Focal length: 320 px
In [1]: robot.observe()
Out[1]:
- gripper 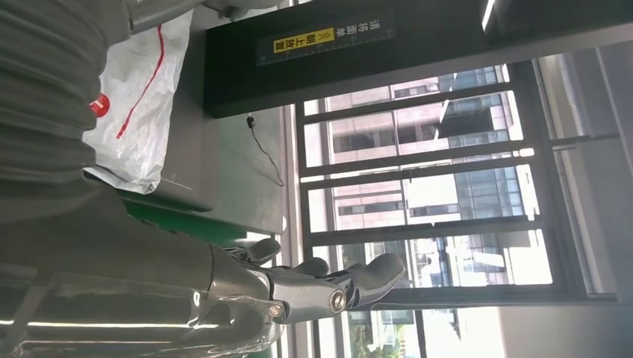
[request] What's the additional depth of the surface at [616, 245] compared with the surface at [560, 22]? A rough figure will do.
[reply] 6 feet
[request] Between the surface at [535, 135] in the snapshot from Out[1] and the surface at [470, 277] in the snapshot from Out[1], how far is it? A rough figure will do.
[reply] 4 feet
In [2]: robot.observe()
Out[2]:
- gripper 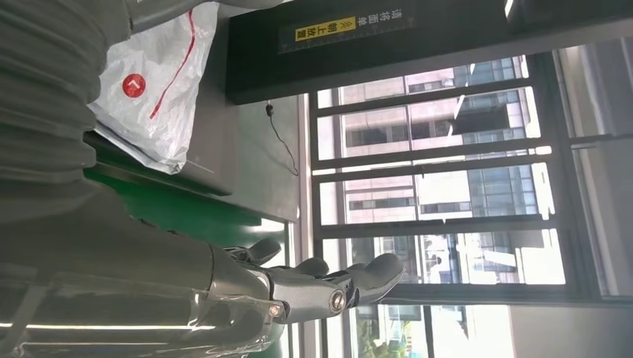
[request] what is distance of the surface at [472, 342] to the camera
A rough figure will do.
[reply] 8 feet
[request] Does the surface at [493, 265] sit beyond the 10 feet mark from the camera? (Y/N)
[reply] N
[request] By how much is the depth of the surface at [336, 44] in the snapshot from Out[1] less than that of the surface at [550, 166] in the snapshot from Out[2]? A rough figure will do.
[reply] 7 feet
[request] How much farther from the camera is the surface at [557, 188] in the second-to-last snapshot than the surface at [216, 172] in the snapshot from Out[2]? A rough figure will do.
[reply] 6 feet
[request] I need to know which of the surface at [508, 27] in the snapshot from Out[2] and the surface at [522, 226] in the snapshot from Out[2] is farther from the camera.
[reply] the surface at [522, 226] in the snapshot from Out[2]
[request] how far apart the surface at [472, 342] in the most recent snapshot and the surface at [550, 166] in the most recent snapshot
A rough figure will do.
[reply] 5 feet
